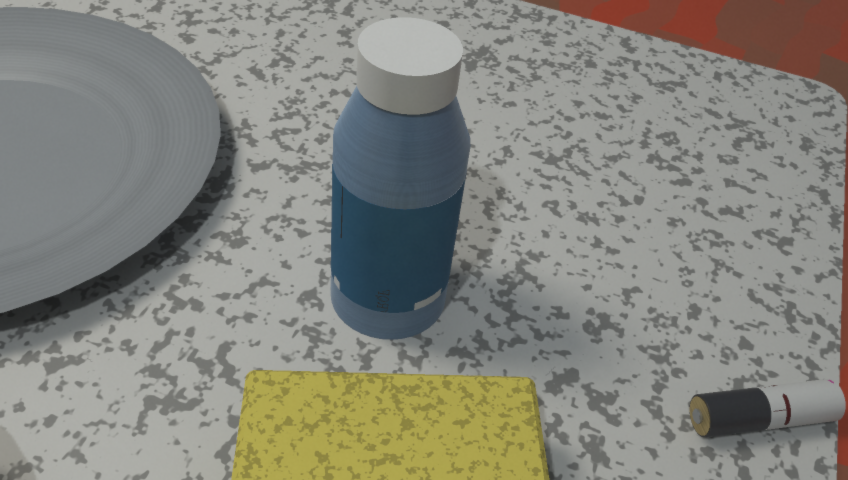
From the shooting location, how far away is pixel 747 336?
1.038 ft

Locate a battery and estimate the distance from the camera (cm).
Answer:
(766, 407), 27.8 cm

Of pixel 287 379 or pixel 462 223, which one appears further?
pixel 462 223

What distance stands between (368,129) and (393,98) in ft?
0.047

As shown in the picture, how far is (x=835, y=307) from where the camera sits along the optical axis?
1.086 ft

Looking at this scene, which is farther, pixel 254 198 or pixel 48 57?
pixel 48 57

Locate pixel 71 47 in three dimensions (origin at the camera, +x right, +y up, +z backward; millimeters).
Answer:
(-162, 89, -388)

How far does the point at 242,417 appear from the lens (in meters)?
0.239

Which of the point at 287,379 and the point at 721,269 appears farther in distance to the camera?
the point at 721,269

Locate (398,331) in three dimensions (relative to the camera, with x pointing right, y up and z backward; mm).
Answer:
(-9, -32, -298)

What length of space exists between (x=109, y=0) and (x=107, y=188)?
15.3cm

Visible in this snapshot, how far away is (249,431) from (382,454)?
3.8 centimetres

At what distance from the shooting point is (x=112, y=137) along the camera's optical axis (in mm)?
358

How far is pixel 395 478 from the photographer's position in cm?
22.8

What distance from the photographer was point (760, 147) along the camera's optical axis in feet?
1.315

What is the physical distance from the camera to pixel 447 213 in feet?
0.871

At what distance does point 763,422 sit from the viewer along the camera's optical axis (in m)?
0.278

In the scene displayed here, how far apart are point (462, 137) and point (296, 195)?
0.376 ft
